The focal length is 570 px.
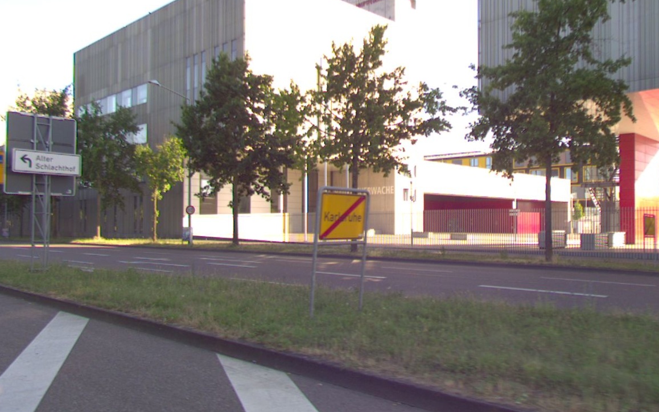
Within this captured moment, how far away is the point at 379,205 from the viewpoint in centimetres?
5958

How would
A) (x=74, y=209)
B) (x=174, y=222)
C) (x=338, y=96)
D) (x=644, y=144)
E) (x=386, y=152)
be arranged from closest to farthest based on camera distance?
(x=338, y=96) → (x=386, y=152) → (x=644, y=144) → (x=174, y=222) → (x=74, y=209)

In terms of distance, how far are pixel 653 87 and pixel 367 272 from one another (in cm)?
1548

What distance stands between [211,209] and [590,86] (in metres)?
41.6

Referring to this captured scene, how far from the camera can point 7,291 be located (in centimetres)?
1209

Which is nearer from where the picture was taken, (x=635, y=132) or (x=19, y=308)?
(x=19, y=308)

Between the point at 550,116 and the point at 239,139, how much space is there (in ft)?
63.9

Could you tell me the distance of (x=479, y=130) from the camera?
21627mm

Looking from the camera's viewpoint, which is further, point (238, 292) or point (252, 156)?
point (252, 156)

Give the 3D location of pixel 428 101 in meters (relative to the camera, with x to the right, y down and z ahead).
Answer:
(4.48, -4.54, 25.10)

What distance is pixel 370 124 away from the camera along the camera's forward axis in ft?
81.3

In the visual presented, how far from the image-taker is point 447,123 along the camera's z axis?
83.9 feet

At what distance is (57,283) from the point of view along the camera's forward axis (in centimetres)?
1238

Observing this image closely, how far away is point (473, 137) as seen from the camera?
22.4 m

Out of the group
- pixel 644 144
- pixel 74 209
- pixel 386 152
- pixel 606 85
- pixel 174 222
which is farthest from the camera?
pixel 74 209

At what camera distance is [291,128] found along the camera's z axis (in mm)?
28608

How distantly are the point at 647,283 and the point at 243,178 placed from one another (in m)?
25.9

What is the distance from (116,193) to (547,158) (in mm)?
40682

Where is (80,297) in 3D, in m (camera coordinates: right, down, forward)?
(-4.18, 1.52, 10.17)

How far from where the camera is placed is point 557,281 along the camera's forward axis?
45.4ft

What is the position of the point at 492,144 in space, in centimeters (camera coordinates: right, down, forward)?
(622, -230, 2108)

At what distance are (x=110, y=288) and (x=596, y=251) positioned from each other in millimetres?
22133

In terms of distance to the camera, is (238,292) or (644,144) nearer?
(238,292)
